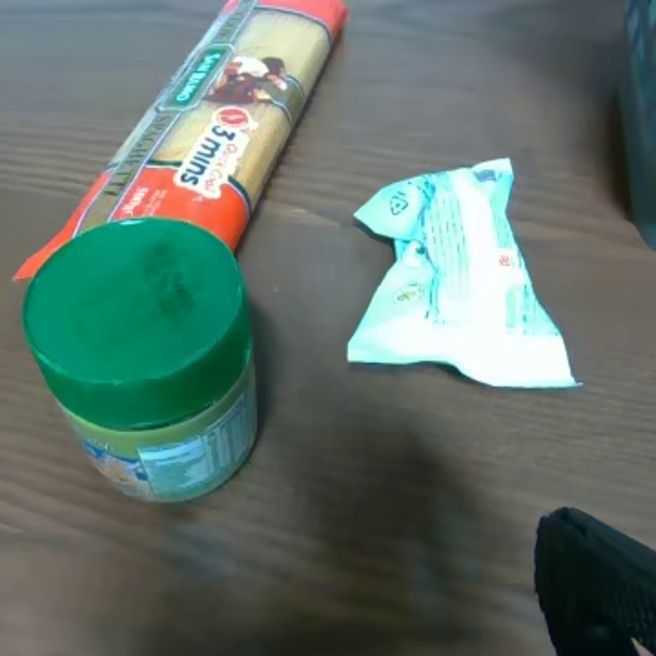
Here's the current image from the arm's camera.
1. wondering how long the green-lidded jar is
Report lengths in inches. Roughly is fine.
4 inches.
2. In the real world, how wide is the green-lidded jar in inches? Roughly is fine.
2 inches.
3. Estimate the camera's range to the green-lidded jar. Report lengths in inches. Roughly is fine.
7 inches.
